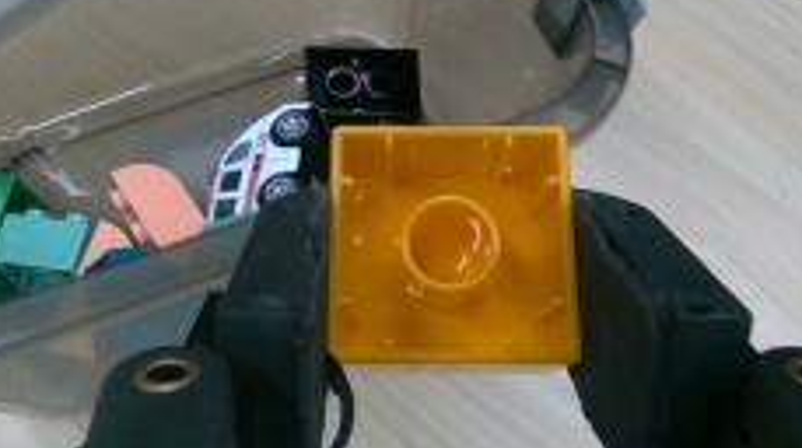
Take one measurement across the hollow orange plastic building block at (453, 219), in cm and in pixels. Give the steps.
Physical span ≈ 3.0 cm
Edge pixels: (453, 127), (453, 362)
Apparent span = 362 − 127 = 235 px
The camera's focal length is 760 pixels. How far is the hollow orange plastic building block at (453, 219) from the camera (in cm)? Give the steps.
Depth = focal length × physical span ÷ apparent span = 760 × 3.0 ÷ 235 = 9.7 cm
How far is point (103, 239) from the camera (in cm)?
26.9
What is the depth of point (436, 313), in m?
0.099
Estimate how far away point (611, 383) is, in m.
0.084
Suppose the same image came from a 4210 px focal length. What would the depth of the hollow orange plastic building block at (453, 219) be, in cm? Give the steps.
Depth = focal length × physical span ÷ apparent span = 4210 × 3.0 ÷ 235 = 53.7 cm
